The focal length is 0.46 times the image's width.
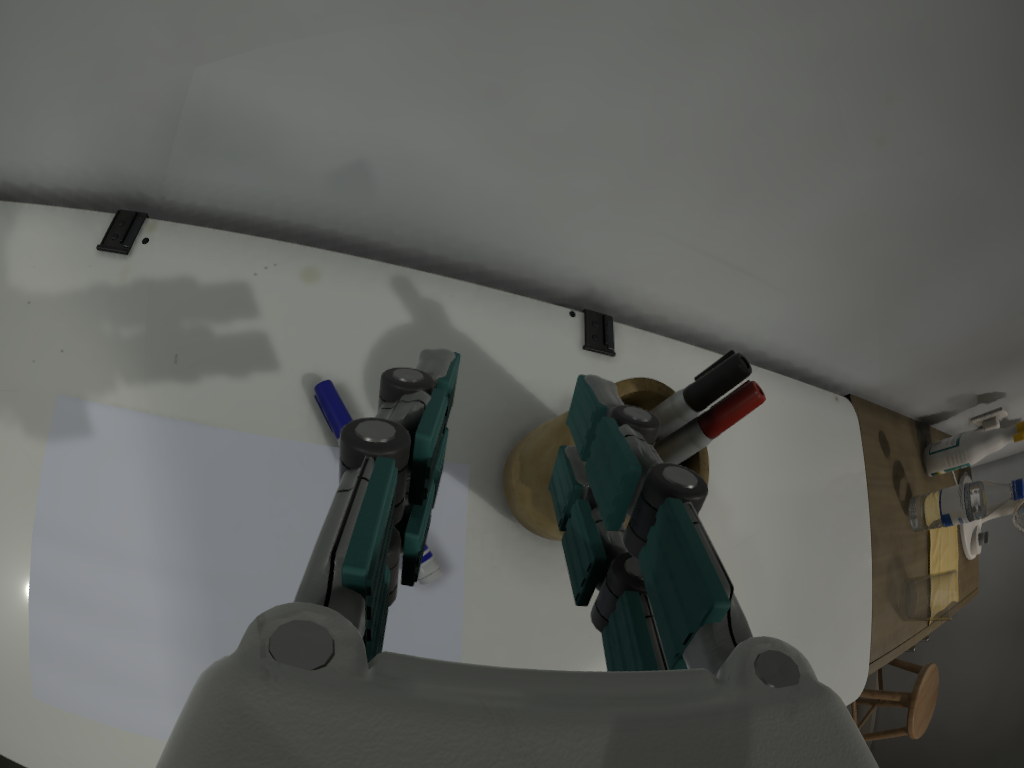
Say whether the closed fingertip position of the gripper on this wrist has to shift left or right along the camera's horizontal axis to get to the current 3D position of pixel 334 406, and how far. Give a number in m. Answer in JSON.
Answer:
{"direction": "left", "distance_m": 0.108}

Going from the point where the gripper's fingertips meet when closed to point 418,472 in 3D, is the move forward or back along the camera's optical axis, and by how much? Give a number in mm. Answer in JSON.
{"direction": "back", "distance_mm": 46}

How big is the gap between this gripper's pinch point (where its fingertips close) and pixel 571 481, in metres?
0.022

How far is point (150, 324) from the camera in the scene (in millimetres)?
250

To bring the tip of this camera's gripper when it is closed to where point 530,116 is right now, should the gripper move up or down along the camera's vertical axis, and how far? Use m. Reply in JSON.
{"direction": "up", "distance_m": 0.166}

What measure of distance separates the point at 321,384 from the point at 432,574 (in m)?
0.134

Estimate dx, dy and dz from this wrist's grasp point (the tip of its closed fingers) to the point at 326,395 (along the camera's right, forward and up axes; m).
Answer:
(-0.113, 0.126, 0.015)

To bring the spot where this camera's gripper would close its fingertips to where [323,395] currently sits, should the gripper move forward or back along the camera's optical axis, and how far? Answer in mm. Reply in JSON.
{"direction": "forward", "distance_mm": 126}

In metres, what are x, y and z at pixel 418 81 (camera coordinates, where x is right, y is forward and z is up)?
(-0.048, 0.203, 0.155)

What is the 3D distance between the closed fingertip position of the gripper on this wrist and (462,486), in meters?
0.167

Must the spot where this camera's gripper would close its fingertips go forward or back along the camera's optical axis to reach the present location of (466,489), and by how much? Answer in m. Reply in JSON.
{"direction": "forward", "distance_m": 0.157}

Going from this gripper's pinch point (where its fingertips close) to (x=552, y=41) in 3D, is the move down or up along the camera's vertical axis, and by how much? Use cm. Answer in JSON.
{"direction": "up", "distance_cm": 18.3}

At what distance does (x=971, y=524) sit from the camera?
2.198 feet

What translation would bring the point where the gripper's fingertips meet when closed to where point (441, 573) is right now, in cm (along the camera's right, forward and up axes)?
(-4.2, 12.0, -9.3)

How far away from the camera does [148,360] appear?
244 mm

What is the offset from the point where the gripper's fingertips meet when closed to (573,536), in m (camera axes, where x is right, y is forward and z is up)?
(0.019, -0.015, -0.023)

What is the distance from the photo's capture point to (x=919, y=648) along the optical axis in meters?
1.194

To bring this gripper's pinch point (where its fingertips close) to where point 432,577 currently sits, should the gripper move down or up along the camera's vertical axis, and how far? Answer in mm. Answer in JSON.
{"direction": "down", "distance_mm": 94}
